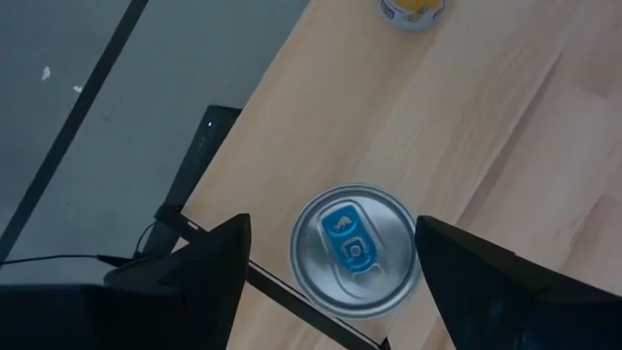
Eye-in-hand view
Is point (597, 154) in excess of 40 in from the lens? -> No
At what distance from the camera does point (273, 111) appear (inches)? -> 10.4 in
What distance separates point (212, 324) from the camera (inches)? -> 2.9 in
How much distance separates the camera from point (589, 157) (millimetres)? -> 374 mm
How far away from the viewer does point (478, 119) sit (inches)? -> 9.8 in
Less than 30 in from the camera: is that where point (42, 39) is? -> No
